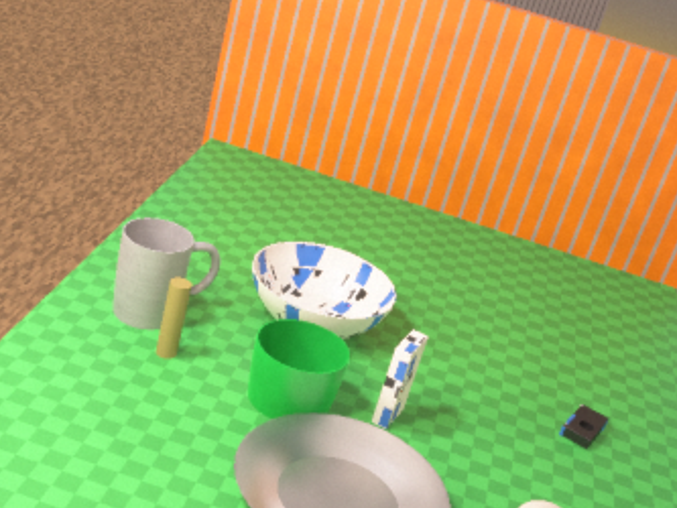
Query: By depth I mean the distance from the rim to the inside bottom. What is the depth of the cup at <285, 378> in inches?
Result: 2.4
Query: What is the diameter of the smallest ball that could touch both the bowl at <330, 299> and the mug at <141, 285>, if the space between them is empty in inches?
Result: 1.4
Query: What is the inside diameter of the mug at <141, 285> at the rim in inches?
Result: 2.7
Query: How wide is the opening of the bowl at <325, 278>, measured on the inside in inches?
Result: 6.3
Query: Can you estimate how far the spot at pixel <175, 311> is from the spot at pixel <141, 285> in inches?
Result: 2.3
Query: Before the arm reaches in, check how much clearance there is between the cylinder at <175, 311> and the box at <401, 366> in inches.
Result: 8.1
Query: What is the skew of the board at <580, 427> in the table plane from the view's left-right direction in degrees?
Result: 58
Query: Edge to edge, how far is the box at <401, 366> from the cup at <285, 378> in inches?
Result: 1.5
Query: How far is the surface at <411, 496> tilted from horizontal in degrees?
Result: 24
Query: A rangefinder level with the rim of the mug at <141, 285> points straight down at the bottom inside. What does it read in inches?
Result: 3.6
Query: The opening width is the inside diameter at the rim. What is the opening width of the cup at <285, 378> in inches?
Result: 3.5
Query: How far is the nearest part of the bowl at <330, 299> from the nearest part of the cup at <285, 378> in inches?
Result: 1.5
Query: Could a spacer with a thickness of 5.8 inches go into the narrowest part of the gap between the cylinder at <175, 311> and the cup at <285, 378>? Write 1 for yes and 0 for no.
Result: 0
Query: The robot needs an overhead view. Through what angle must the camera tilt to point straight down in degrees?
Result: 64
